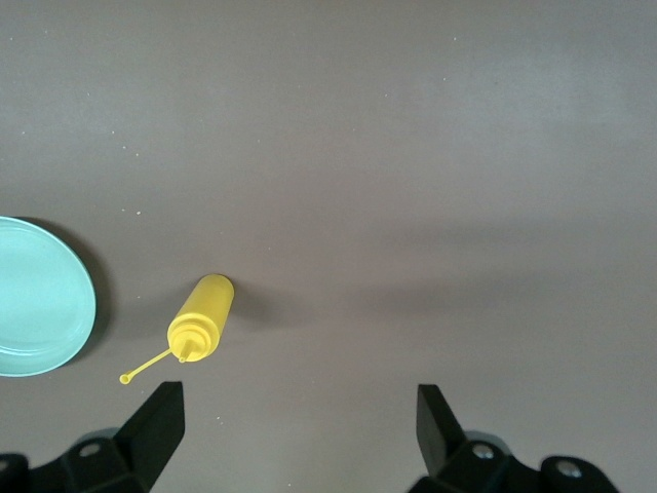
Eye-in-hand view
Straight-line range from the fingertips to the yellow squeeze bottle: 0.239 metres.
